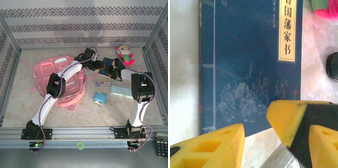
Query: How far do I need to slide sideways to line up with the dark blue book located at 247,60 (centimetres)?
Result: 2.7 cm to the left, approximately.
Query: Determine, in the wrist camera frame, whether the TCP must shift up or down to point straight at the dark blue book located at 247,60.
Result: It has to go up to point at the dark blue book located at 247,60.
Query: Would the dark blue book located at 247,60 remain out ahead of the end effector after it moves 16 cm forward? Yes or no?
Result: no
